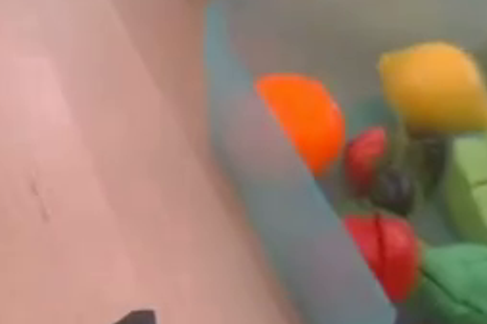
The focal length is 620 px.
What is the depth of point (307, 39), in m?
0.292
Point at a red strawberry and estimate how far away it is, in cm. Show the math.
Position in the image: (365, 154)
Edges: (348, 181), (381, 127)
Size in pixels = sqrt((381 - 348)^2 + (181 - 127)^2) = 63 px
True size: about 2.9 cm
Distance from the camera = focal length * true size / size in pixels = 620 * 2.9 / 63 = 28.5 cm
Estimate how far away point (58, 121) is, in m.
0.302
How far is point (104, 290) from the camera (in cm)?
24.9
